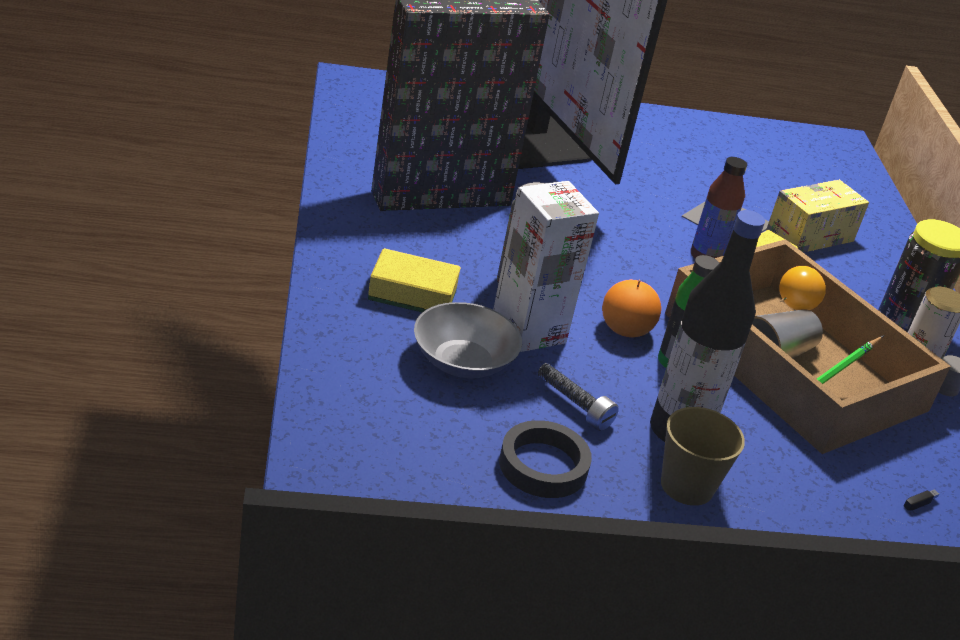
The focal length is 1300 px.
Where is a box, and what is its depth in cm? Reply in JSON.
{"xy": [456, 102], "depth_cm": 176.8}
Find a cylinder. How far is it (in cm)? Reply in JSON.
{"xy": [951, 377], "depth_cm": 168.3}
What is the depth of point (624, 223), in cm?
191.9
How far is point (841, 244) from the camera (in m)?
1.971
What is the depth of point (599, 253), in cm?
184.2
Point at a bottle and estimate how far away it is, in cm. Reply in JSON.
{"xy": [712, 330], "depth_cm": 142.8}
